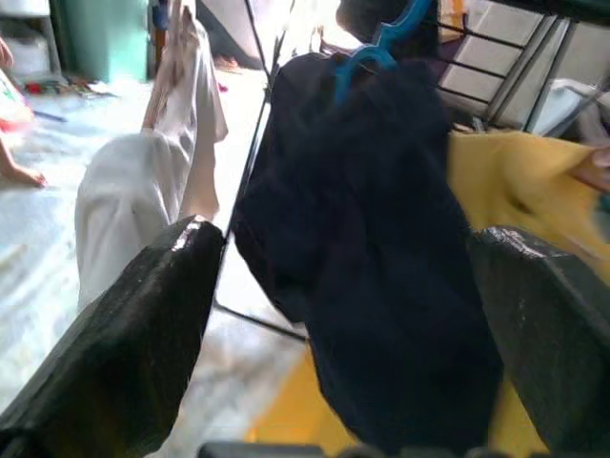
Pixel (372,45): more than 20 inches from the lens or not? True or false?
False

Please determine whether pixel (242,313) is closer to the camera than pixel (290,110). True or false?
False

What's the distance from my viewpoint to pixel (519,333)? Tell me briefly.
About 3.1 inches.

Determine whether pixel (517,253) is positioned farther from the camera than pixel (351,62). True or false?
False

Can you tell how far pixel (262,375) is from the camera? Tell me briefly.
36.6 inches from the camera.

Please give distance of pixel (372,45) from pixel (351,62). Tell me briefly.
Roughly 0.8 inches in a straight line.

